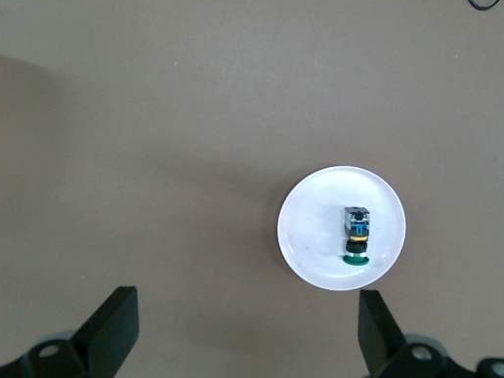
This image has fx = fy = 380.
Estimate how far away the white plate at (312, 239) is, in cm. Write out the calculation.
True size: about 18.5 cm
Edges: (277, 228), (404, 228)
Apparent size = 404 - 277 = 127 px
Depth = focal length * true size / apparent size = 380 * 18.5 / 127 = 55.4 cm
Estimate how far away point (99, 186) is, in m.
0.552
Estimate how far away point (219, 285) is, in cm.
57.2
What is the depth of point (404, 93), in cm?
54.1
